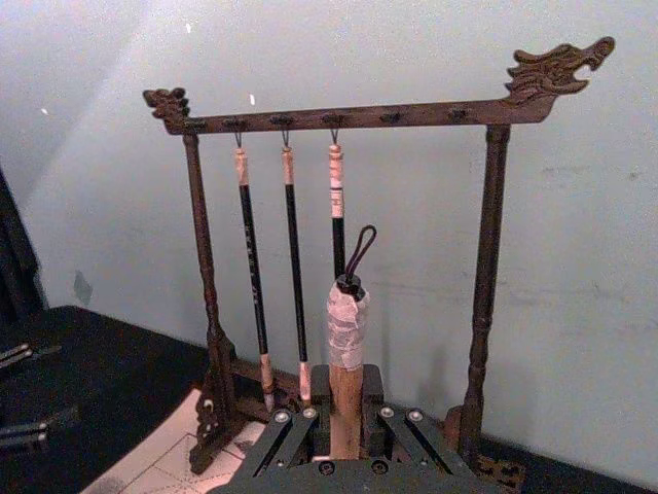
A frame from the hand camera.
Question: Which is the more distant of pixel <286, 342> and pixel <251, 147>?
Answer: pixel <286, 342>

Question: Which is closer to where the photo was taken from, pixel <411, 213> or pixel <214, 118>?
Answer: pixel <214, 118>

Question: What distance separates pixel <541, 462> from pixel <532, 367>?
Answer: approx. 10.0 centimetres

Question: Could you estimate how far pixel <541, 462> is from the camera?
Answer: approx. 40.3 centimetres

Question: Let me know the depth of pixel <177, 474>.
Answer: approx. 41.5 centimetres

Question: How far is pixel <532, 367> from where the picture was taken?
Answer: approx. 39.2 centimetres

